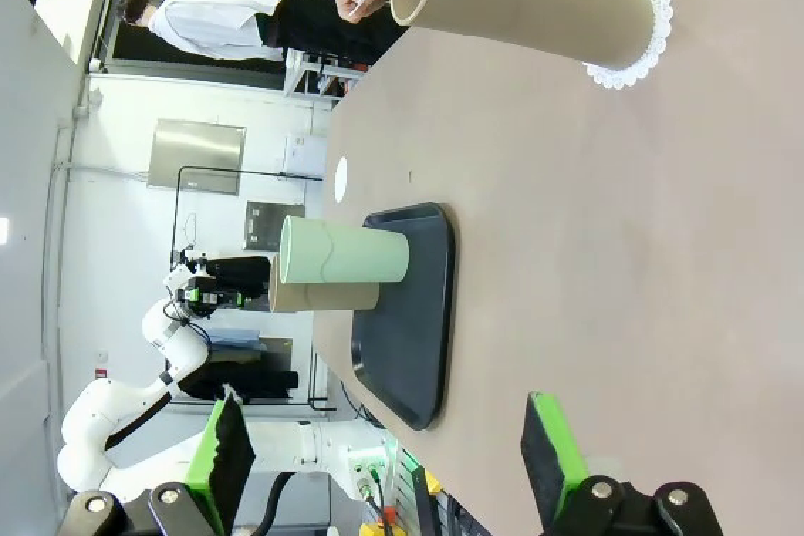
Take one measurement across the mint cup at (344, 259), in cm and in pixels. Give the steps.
Physical size ~ 7.0 cm
Edge pixels: (344, 226), (344, 282)
Size in the image = 282 - 226 = 56 px
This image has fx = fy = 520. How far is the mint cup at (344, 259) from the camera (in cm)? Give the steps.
Distance = focal length * physical size / size in the image = 520 * 7.0 / 56 = 65.0 cm
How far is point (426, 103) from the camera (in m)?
0.638
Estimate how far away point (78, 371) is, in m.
3.782
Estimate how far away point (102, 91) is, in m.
3.915
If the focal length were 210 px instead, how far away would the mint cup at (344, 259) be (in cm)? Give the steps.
Distance = focal length * physical size / size in the image = 210 * 7.0 / 56 = 26.2 cm
